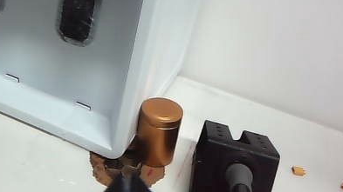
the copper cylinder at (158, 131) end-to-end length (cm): 7.7
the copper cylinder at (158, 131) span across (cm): 4.4
